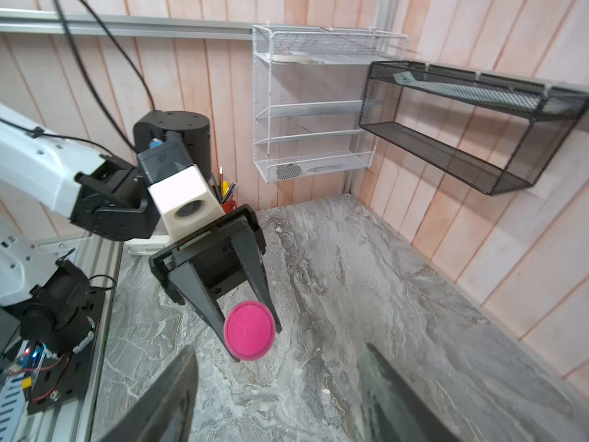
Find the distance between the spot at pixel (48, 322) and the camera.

33.0 cm

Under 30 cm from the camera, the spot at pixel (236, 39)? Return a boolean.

false

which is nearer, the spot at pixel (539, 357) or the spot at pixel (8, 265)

the spot at pixel (8, 265)

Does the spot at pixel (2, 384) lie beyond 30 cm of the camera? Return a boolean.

true

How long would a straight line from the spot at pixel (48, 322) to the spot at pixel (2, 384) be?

15.4 cm

